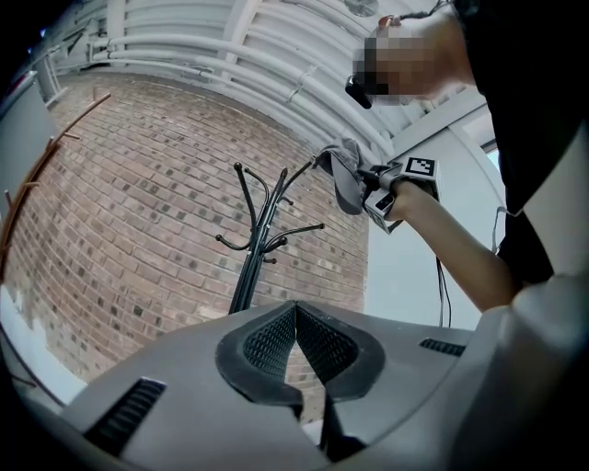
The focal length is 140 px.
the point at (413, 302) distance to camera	69 cm
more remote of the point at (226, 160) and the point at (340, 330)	the point at (226, 160)
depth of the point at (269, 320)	8 cm
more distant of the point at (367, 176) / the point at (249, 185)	the point at (249, 185)
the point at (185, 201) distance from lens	56 cm
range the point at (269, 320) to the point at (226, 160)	90 cm
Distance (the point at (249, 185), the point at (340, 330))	82 cm
